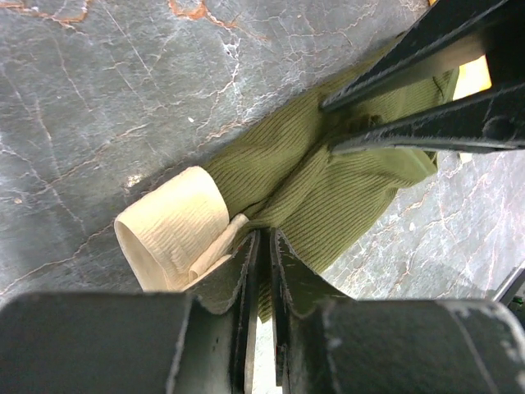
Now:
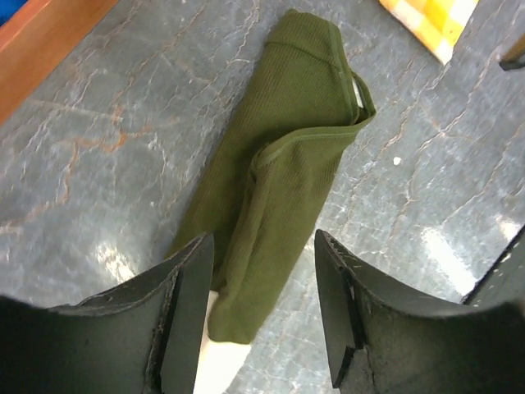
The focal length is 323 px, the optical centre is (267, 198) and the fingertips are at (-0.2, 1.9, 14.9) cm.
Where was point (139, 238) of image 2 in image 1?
[147, 156]
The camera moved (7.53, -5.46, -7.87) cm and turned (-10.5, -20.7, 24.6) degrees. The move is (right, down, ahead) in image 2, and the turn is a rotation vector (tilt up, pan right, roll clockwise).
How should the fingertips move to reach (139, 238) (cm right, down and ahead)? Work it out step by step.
Same point in image 1: (147, 156)
Lens distortion: small
Corrected for the turn = (147, 156) rotated by (10.5, 20.7, -24.6) degrees = (246, 128)
Disparity in y = 128 - 238 = -110 px
Pixels from centre = 128 - 198 = -70 px
Depth = (focal length · move down - pixels from centre · move ahead) / disparity = (323 · (-5.46) - (-70) · (-7.87)) / (-110) = (-1763.58 - 550.9) / (-110) = -2314.48 / (-110) = 21.0 cm
Right of the camera = (x - centre x) · depth / focal length = (139 - 267) · 21.0 / 323 = -8.3 cm
Down from the camera = (y - centre y) · depth / focal length = (238 - 198) · 21.0 / 323 = 2.6 cm
From the fingertips = (right, down, depth) - fingertips = (-8.3, 2.6, 21.0) - (-0.2, 1.9, 14.9) = (-8.1, 0.7, 6.1) cm
Is that point where the fingertips would close? no
